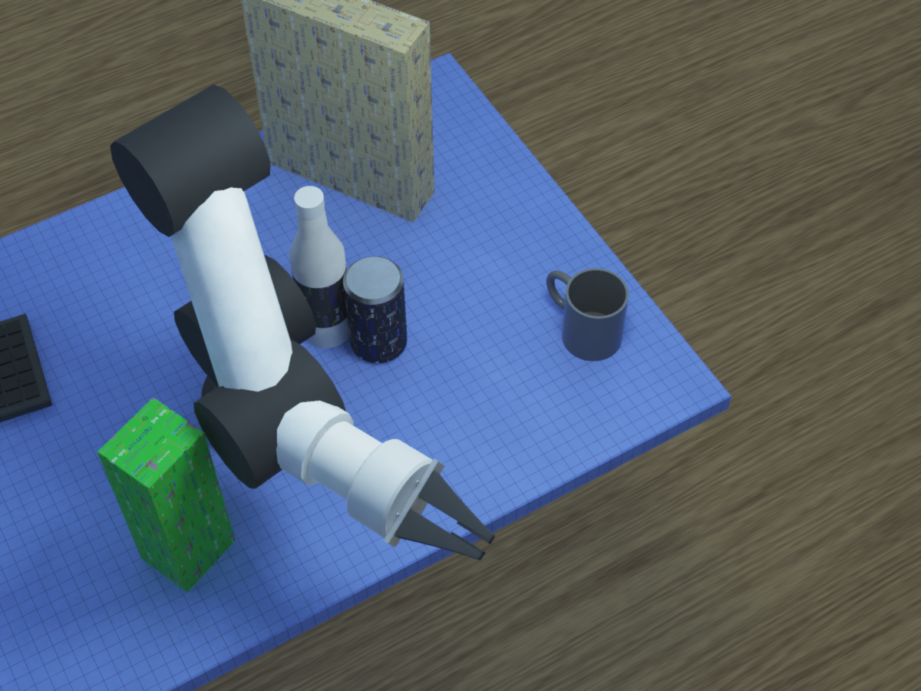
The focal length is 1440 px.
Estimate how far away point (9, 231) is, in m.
2.861
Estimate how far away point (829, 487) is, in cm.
252.1
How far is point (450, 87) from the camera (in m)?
1.899
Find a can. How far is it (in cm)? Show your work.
Pixel: (375, 309)
Endpoints: (346, 311), (404, 308)
Apparent size = √((404 - 346)² + (311 - 308)²) = 58 px
Real size ≈ 6.4 cm
Depth = focal length × real size / apparent size = 1440 × 6.4 / 58 = 158.9 cm
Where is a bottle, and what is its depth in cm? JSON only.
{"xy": [319, 269], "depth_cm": 154.5}
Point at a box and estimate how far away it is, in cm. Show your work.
Pixel: (168, 493)
Endpoints: (122, 514), (215, 476)
Apparent size = √((215 - 122)² + (514 - 476)²) = 100 px
Real size ≈ 10.1 cm
Depth = focal length × real size / apparent size = 1440 × 10.1 / 100 = 145.4 cm
